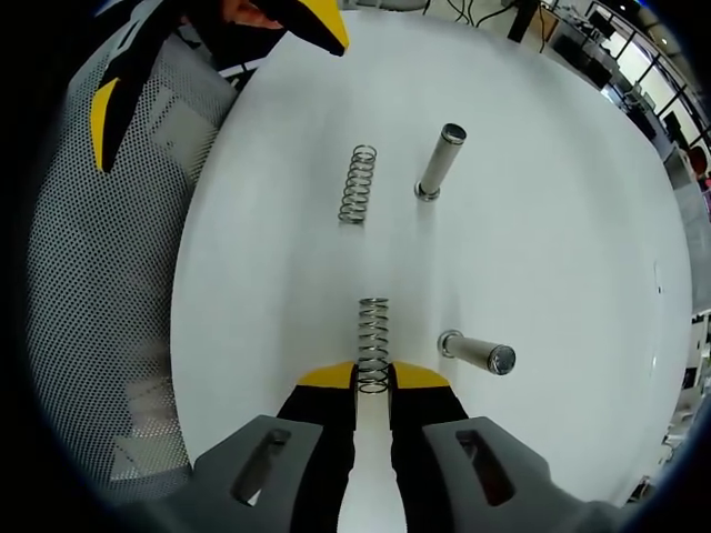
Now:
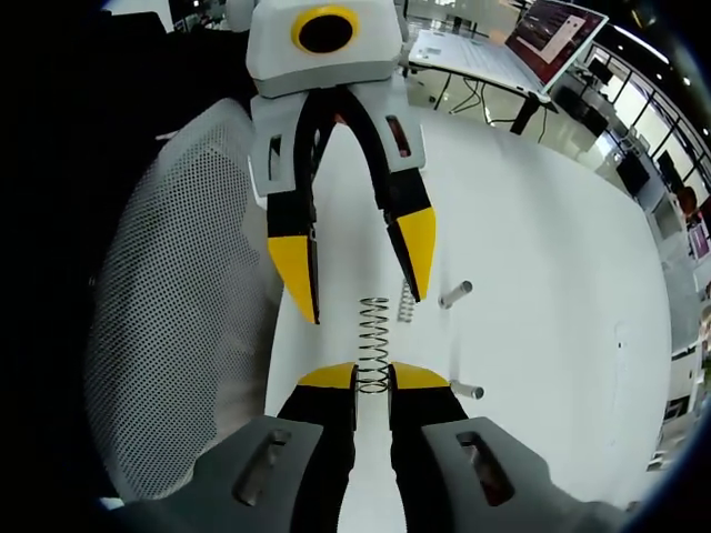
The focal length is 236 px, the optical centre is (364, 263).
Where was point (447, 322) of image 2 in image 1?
[433, 221]
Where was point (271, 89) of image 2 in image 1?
out of view
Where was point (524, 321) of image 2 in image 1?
[559, 232]
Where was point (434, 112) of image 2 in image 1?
[407, 15]
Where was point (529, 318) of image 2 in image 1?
[564, 228]
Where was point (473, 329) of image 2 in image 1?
[482, 235]
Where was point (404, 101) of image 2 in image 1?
moved
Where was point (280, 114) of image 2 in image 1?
out of view
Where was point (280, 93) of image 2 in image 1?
out of view
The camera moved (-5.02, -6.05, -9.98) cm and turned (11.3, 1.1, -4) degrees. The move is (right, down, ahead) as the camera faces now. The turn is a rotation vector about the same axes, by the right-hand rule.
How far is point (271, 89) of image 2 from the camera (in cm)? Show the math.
In image 1: out of view, so can't triangulate
Depth ≈ 9.0 cm
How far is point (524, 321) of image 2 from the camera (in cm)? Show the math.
In image 1: (559, 232)
Lens distortion: too large to triangulate
Depth ≈ 24.4 cm
